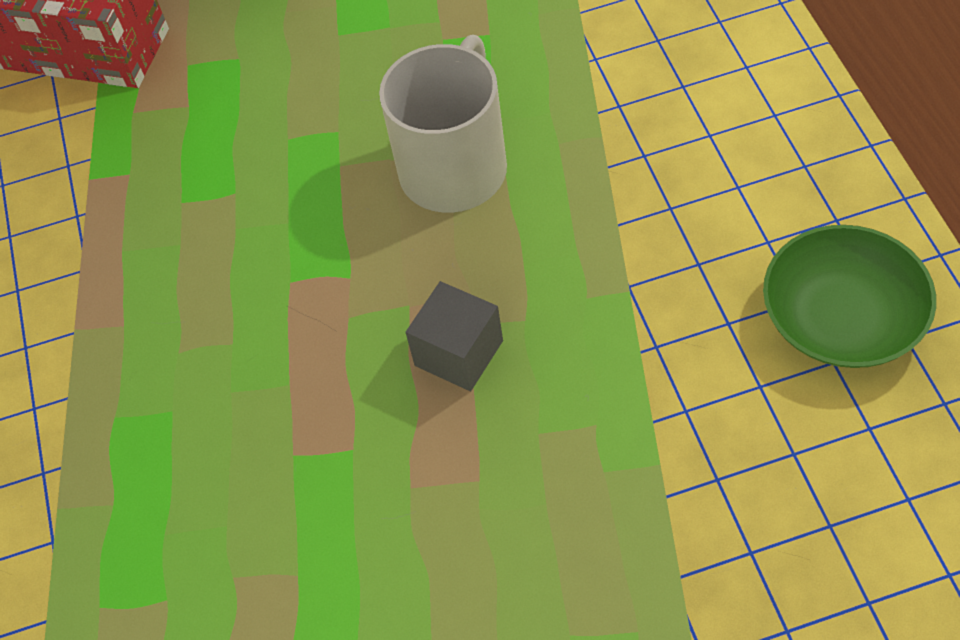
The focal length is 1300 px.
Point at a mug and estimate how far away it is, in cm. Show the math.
Location: (440, 103)
Edge pixels: (428, 46), (466, 209)
Apparent span = √((466 - 428)² + (209 - 46)²) = 167 px
Actual span ≈ 12.0 cm
Distance = focal length × actual span / apparent span = 1300 × 12.0 / 167 = 93.4 cm
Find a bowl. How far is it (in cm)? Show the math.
Location: (849, 296)
Edge pixels: (764, 296), (935, 296)
Apparent span = 935 - 764 = 171 px
Actual span ≈ 11.0 cm
Distance = focal length × actual span / apparent span = 1300 × 11.0 / 171 = 83.6 cm
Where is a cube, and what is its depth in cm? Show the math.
Location: (455, 335)
Edge pixels: (436, 375), (473, 295)
Apparent span = √((473 - 436)² + (375 - 295)²) = 88 px
Actual span ≈ 6.1 cm
Distance = focal length × actual span / apparent span = 1300 × 6.1 / 88 = 90.1 cm
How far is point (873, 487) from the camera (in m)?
0.810
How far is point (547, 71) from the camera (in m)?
1.017
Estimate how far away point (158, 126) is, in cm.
102.5
